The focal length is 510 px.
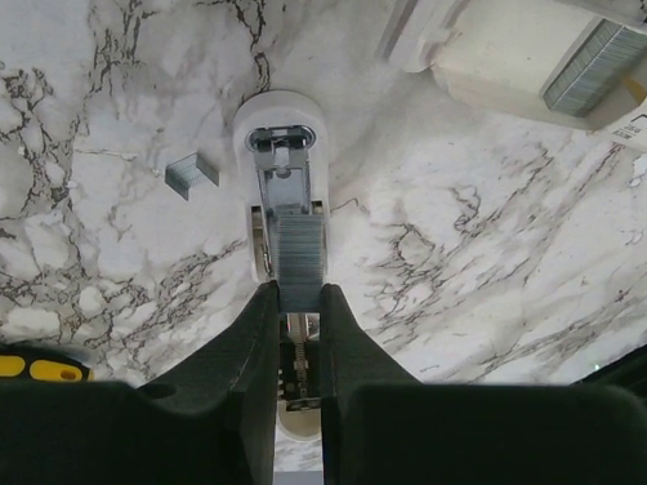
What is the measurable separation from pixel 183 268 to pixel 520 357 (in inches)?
9.00

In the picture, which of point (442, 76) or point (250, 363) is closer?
point (250, 363)

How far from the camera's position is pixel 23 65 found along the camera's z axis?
0.411 feet

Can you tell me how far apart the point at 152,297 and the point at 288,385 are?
94mm

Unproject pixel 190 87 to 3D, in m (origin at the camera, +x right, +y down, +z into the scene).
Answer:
(-0.036, -0.042, 0.136)

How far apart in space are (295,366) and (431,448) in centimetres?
12.3

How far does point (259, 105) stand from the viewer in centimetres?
13.7

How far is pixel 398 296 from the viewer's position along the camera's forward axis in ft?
0.795

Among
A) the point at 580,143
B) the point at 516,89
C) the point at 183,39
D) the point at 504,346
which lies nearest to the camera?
the point at 183,39

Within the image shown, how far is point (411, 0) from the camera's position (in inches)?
4.80

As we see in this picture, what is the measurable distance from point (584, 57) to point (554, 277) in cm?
13.5

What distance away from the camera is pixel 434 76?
128 mm

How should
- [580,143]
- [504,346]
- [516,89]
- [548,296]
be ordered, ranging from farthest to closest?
[504,346]
[548,296]
[580,143]
[516,89]

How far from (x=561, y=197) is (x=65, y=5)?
17.5 centimetres

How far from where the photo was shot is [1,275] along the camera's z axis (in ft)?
0.643

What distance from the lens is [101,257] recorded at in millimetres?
193

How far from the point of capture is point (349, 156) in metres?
0.164

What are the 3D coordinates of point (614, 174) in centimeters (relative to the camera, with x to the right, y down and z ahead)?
(10.8, -2.5, 18.5)

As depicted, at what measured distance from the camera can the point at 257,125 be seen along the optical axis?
13.9 cm

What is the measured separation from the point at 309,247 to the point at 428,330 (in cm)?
15.8

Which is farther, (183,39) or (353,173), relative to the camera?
(353,173)

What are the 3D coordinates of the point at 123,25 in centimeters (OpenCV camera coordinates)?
(-4.8, -5.2, 12.0)

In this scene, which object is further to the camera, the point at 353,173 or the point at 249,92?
the point at 353,173
